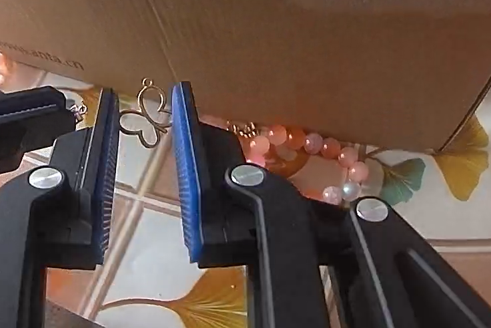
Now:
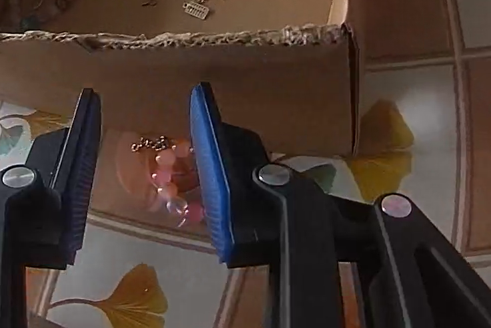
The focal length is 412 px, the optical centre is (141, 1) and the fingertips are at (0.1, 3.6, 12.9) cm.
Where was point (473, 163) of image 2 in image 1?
out of view
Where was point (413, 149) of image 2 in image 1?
[488, 149]
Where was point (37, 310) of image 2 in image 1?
[82, 312]
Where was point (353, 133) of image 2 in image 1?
[457, 127]
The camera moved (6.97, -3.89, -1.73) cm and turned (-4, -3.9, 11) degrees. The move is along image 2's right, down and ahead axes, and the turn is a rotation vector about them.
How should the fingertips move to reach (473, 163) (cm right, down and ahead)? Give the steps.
Match in image 1: out of view, so can't triangulate
Depth by eye ~ 12.8 cm
Right of the camera ~ 14.8 cm
Down from the camera ~ 7.2 cm
Offset = (right, down, depth) - fingertips = (14.8, 7.2, 12.8) - (0.1, 3.6, 12.9) = (14.7, 3.6, -0.1) cm
Between the fingers? no
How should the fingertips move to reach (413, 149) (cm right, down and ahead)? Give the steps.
Match in image 1: (488, 149)
Lens distortion: too large to triangulate
Depth by eye ~ 15.0 cm
Right of the camera ~ 12.5 cm
Down from the camera ~ 6.8 cm
Offset = (right, down, depth) - fingertips = (12.5, 6.8, 15.0) - (0.1, 3.6, 12.9) = (12.4, 3.2, 2.1) cm
Between the fingers? no
